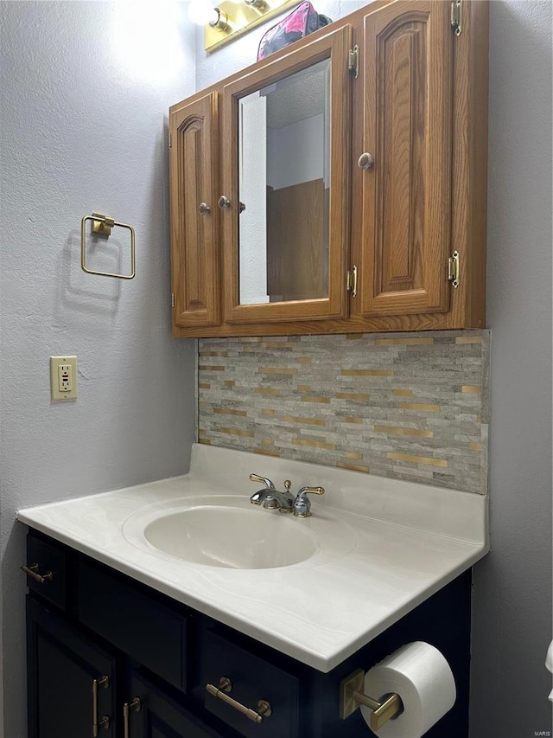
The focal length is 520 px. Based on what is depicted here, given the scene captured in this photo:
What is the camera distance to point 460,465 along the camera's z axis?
1.16 metres

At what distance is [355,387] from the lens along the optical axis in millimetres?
1337

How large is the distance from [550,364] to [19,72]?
1.43 metres

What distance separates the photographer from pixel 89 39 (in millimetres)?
1438

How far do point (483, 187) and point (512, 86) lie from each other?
207mm

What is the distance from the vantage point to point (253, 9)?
154 cm

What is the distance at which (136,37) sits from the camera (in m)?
1.55

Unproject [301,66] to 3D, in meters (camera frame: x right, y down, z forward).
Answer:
(0.06, -0.73, 1.26)

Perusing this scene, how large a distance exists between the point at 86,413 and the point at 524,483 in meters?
1.12

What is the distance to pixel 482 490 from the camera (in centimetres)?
113

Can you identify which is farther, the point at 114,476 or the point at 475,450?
the point at 114,476

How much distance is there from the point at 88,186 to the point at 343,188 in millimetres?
732

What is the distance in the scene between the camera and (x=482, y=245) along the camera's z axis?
1.09m

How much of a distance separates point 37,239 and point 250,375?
0.69m

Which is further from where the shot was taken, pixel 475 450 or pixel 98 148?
pixel 98 148

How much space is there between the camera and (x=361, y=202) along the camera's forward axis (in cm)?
116

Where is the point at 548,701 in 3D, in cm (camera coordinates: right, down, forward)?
(55, 67, 105)

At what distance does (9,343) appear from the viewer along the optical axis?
1.31 meters

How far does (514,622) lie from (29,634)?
1195mm

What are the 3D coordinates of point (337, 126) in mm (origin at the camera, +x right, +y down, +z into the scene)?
(138, -550, 1184)
